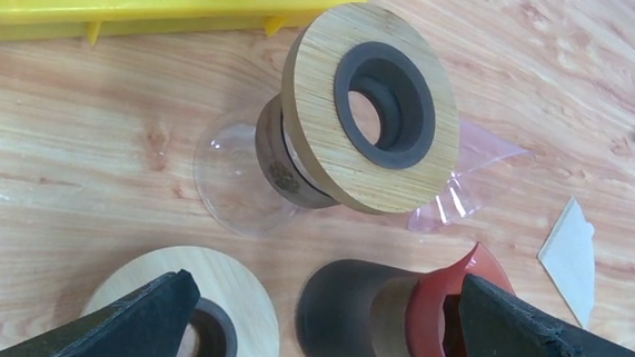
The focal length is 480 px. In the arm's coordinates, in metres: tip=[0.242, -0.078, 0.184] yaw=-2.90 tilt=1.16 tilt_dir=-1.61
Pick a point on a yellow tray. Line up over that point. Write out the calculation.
Yellow tray: pixel (33, 15)
Going straight down, the gripper lands at: (166, 297)
Error right in the picture ≈ -0.087 m
Error up in the picture ≈ 0.126 m
Picture right, in the arm's axes = (cos(yaw), sin(yaw)) = (cos(-2.90), sin(-2.90)) = (-0.971, -0.239)
Picture up, in the arm's axes = (-sin(yaw), cos(yaw)) = (0.239, -0.971)
Move = error right × picture right + error up × picture up = -0.087 × (-0.971, -0.239) + 0.126 × (0.239, -0.971) = (0.115, -0.102) m
Target = tip + move = (0.242, -0.078) + (0.115, -0.102) = (0.357, -0.180) m
Length of the move = √(0.115² + (-0.102)²) = 0.154 m
Lined up before the move (within 0.02 m)? 0.154 ≥ 0.02, so no
